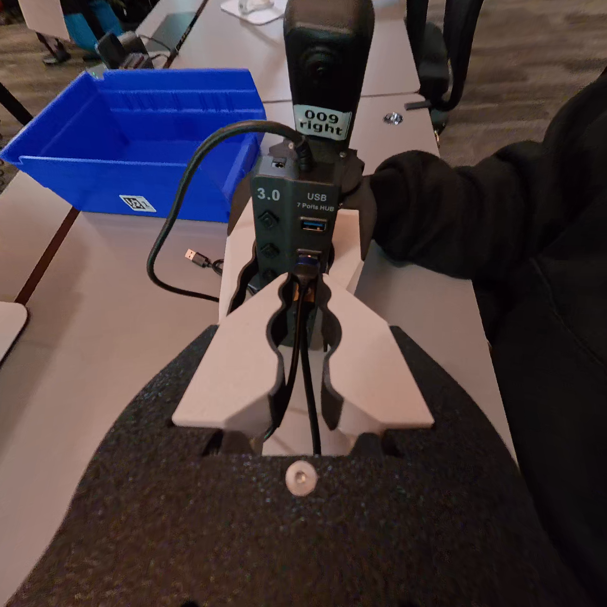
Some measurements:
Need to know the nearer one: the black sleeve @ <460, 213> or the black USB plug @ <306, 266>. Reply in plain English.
Weighing the black sleeve @ <460, 213> against the black USB plug @ <306, 266> for camera distance, the nearer is the black USB plug.

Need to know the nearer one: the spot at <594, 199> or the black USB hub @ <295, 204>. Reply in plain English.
Weighing the spot at <594, 199> against the black USB hub @ <295, 204> for camera distance, the nearer is the black USB hub @ <295, 204>.

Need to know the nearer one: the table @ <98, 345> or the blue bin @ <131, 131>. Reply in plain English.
Weighing the table @ <98, 345> against the blue bin @ <131, 131> for camera distance, the nearer is the table.

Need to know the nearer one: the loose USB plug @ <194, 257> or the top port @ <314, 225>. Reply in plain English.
Weighing the loose USB plug @ <194, 257> against the top port @ <314, 225> for camera distance, the nearer is the top port.

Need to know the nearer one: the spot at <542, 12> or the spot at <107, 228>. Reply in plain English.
Weighing the spot at <542, 12> against the spot at <107, 228> for camera distance, the nearer is the spot at <107, 228>.

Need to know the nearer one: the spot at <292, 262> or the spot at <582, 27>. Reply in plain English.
Weighing the spot at <292, 262> against the spot at <582, 27> for camera distance, the nearer is the spot at <292, 262>.

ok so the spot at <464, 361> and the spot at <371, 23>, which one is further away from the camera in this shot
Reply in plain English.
When the spot at <464, 361> and the spot at <371, 23> are compared by camera distance, the farther is the spot at <464, 361>.

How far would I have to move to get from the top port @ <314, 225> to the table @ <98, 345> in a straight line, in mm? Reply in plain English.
distance from the top port @ <314, 225> to the table @ <98, 345> is roughly 325mm

